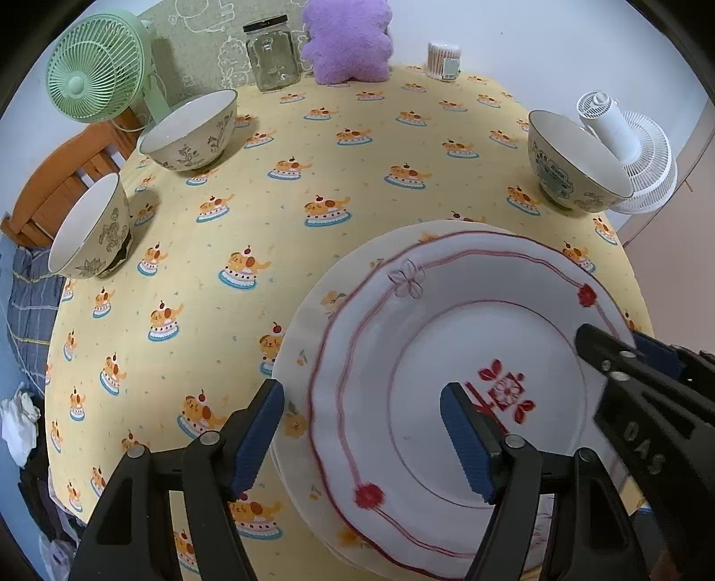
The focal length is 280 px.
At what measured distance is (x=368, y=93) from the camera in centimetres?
30.2

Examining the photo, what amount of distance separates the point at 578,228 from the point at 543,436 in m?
0.212

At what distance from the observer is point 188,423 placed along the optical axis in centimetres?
15.6

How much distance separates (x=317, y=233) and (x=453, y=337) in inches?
5.10

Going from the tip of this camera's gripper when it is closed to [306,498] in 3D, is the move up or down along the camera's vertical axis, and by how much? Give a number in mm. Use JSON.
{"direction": "down", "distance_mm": 50}

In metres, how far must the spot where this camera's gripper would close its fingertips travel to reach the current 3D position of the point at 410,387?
0.025

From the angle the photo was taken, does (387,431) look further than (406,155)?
No

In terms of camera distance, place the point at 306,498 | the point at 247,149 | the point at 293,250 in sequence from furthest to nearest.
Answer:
the point at 247,149 > the point at 293,250 > the point at 306,498

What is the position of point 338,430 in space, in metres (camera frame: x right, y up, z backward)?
(-0.010, -0.053, -0.117)

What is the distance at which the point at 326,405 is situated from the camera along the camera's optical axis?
12.0 centimetres

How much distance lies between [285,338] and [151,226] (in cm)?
24.2

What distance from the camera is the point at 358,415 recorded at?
4.79 inches

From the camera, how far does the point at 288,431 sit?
11.6 centimetres

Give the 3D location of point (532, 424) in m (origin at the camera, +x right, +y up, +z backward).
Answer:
(0.097, -0.063, -0.124)

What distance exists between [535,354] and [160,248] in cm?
32.0

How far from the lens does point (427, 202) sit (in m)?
0.215

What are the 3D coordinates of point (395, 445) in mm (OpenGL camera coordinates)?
(17, -65, -122)

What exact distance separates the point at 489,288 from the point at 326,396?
10.2 cm

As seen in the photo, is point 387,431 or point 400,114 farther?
point 400,114

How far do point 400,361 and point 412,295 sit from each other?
0.033m

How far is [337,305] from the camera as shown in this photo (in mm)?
136

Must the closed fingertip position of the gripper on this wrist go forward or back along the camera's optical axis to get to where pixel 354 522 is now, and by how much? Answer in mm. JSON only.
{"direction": "back", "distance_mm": 34}

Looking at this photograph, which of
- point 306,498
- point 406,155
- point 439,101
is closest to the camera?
point 306,498

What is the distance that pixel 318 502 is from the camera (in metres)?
0.102

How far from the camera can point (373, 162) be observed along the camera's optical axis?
9.35 inches

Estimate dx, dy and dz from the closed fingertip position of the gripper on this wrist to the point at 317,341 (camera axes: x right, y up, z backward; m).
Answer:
(-0.021, 0.021, 0.000)

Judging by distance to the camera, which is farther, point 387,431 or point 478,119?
point 478,119
